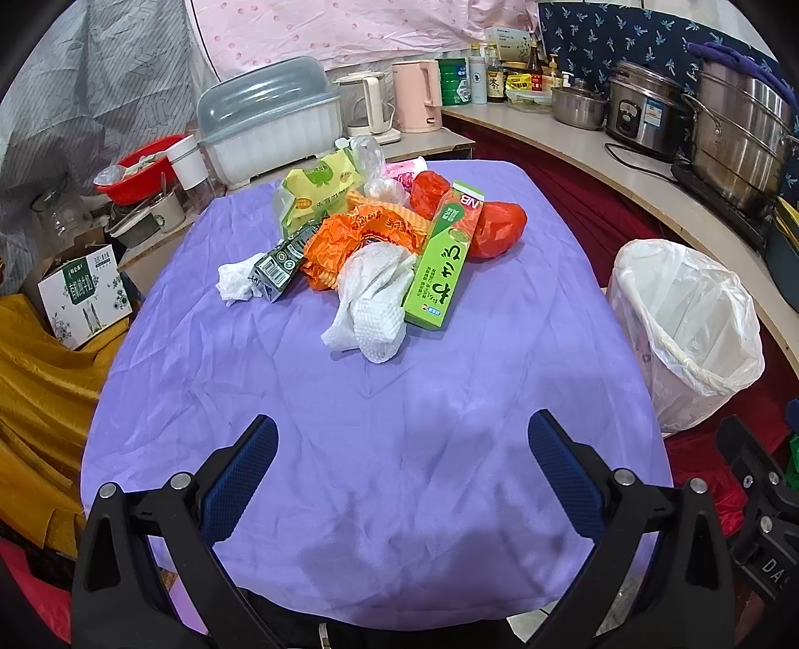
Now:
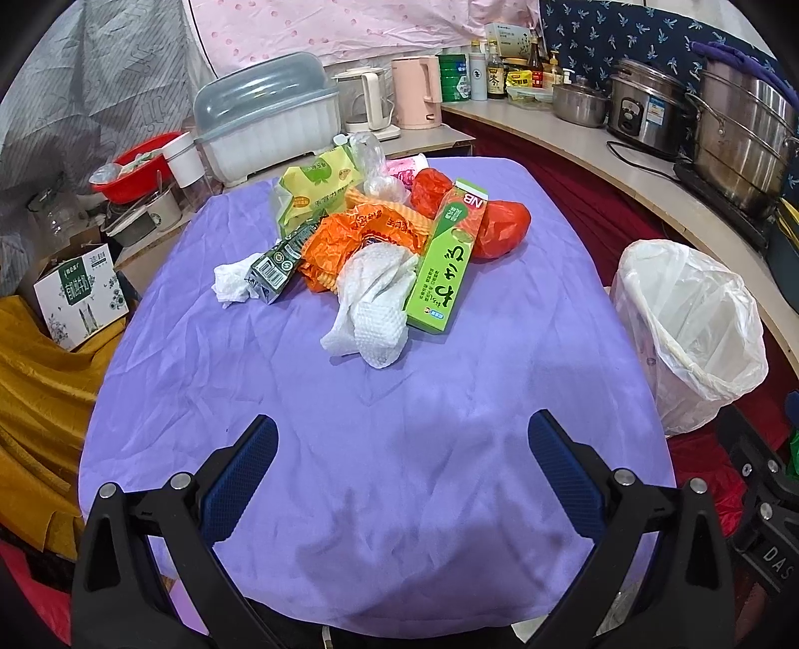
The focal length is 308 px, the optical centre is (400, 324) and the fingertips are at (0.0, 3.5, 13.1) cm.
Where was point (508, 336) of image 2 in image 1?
[505, 333]
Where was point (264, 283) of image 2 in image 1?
[268, 282]
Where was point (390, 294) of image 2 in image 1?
[388, 291]
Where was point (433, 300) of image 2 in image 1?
[430, 297]
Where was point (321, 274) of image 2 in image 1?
[323, 273]
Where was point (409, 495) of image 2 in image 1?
[407, 487]
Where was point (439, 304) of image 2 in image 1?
[436, 301]
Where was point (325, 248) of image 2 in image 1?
[327, 247]
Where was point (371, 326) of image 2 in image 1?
[370, 322]
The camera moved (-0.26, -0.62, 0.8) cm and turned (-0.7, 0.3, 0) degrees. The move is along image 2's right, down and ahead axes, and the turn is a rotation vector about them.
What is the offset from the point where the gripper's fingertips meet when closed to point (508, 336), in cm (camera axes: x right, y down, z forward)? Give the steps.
In image 1: (505, 333)
Lens distortion: small
With the camera's turn undone = (505, 333) rotated by (0.7, -0.3, 0) degrees = (503, 329)
Disparity in y = 329 - 336 = -7 px, too small to triangulate
Estimated depth ~ 27.8 cm
Right of the camera ~ 10.2 cm
Down from the camera ~ 1.1 cm
From the fingertips = (right, down, depth) - fingertips = (10.2, 1.1, 27.8) - (0.0, 3.5, 13.1) = (10.2, -2.4, 14.7) cm
If I closed now, would that point be between the fingertips? no
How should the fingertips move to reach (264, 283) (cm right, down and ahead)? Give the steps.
In image 1: (268, 282)
Lens distortion: small
With the camera's turn undone = (268, 282) rotated by (0.7, -0.3, 0) degrees = (266, 278)
Disparity in y = 278 - 283 = -5 px, too small to triangulate
Estimated depth ~ 30.0 cm
Right of the camera ~ -14.3 cm
Down from the camera ~ -4.3 cm
From the fingertips = (right, down, depth) - fingertips = (-14.3, -4.3, 30.0) - (0.0, 3.5, 13.1) = (-14.3, -7.8, 16.9) cm
If I closed now, would that point be between the fingertips? no
